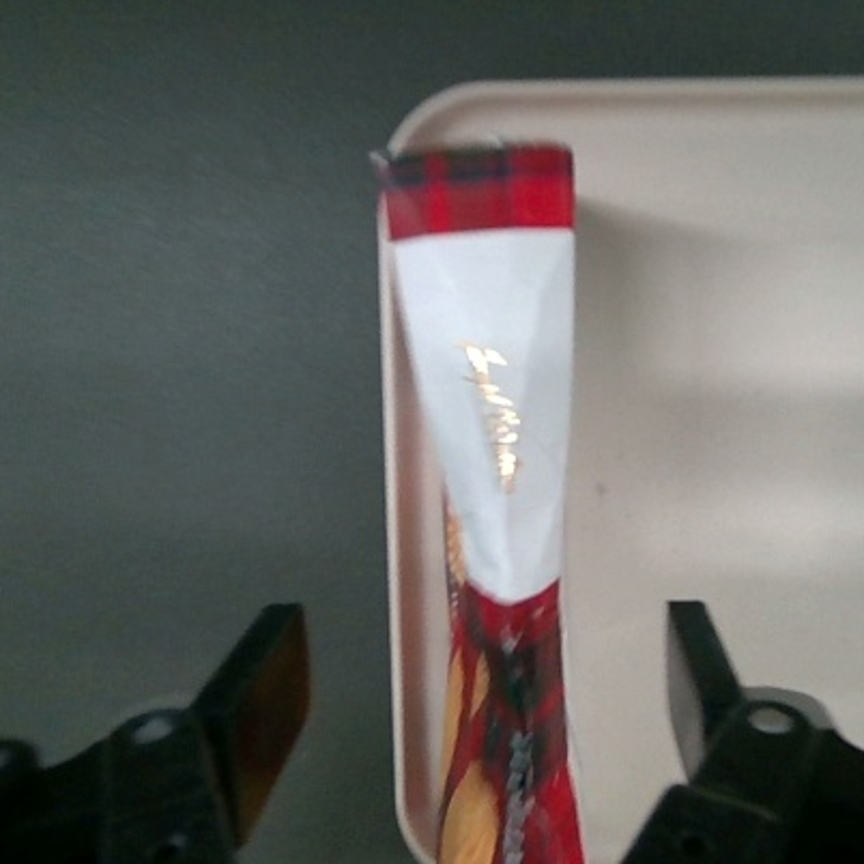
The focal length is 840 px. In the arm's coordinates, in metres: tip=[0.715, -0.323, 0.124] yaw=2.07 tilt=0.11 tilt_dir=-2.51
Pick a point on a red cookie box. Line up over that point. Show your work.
Red cookie box: pixel (491, 480)
Spot straight below the gripper: (480, 613)
Offset right in the image ~ 0.003 m
Offset up in the image ~ 0.028 m
Image right, in the arm's axes = (cos(yaw), sin(yaw)) = (cos(2.07), sin(2.07)) = (-0.479, 0.878)
Image up, in the arm's axes = (-sin(yaw), cos(yaw)) = (-0.878, -0.479)
Move = offset right * image right + offset up * image up = 0.003 * (-0.479, 0.878) + 0.028 * (-0.878, -0.479) = (-0.026, -0.011) m
Target = tip + move = (0.715, -0.323) + (-0.026, -0.011) = (0.689, -0.334) m
Distance to move = sqrt((-0.026)**2 + (-0.011)**2) = 0.028 m
Lined up before moving (within 0.02 m)? 0.028 >= 0.02, so no
